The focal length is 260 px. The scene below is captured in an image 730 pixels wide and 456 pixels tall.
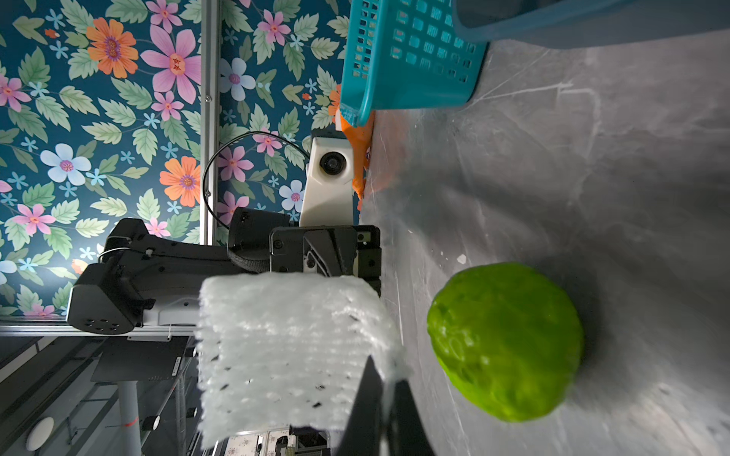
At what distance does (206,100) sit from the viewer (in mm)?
588

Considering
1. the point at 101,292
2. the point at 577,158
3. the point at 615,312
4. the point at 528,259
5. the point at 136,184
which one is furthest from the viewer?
the point at 136,184

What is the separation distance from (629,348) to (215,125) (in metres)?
0.756

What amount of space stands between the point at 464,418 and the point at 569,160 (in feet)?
0.653

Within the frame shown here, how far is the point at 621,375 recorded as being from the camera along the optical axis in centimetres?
11.4

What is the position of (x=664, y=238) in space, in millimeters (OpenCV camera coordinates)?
(118, 6, 104)

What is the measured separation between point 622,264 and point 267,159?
0.731 meters

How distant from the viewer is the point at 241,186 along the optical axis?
0.697m

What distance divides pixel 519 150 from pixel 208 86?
676mm

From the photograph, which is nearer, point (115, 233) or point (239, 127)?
point (115, 233)

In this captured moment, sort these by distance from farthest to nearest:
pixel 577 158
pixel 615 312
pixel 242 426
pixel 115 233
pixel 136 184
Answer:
pixel 136 184
pixel 115 233
pixel 577 158
pixel 615 312
pixel 242 426

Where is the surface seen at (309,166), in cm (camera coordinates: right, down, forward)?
(-5.6, -4.4, 21.3)

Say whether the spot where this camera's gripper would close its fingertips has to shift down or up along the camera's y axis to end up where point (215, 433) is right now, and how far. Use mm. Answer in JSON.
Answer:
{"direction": "down", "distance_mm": 24}

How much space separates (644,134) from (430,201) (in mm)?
203

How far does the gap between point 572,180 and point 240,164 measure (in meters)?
0.728

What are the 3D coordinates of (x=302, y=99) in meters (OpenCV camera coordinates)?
(-0.198, -0.303, 0.674)

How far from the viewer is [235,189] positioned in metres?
0.695

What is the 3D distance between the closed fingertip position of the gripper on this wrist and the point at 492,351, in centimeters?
5.2

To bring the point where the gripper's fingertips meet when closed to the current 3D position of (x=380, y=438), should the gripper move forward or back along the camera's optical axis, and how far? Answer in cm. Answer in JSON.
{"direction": "back", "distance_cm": 3.3}

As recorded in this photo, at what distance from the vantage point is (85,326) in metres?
0.300

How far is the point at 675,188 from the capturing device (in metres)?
0.102

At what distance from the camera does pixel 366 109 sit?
0.656 feet

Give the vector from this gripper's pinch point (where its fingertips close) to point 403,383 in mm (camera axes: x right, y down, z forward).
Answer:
(7, -5, -19)

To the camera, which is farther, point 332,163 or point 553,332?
point 332,163

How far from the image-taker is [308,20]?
62.5cm

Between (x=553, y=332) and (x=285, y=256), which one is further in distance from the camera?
(x=285, y=256)

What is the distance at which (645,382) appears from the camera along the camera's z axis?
10.6 cm
